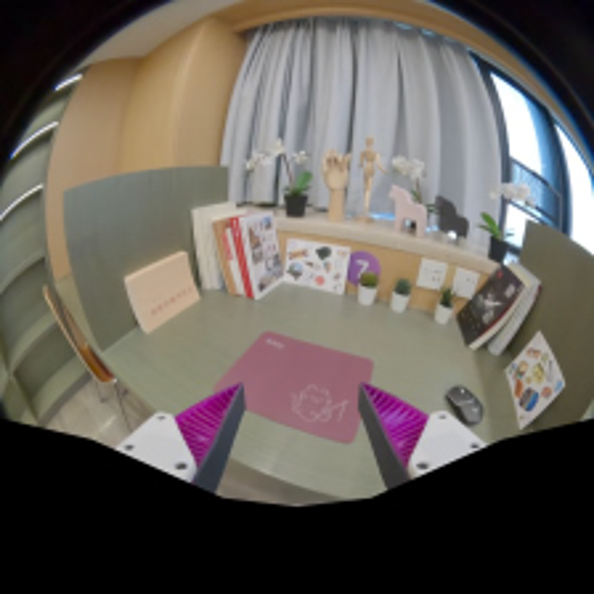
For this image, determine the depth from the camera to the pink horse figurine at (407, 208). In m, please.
0.648
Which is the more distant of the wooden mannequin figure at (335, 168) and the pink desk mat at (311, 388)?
wooden mannequin figure
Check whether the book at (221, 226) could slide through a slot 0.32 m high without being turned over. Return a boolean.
True
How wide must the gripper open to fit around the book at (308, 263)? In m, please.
0.139
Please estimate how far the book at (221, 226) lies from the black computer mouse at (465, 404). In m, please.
0.742
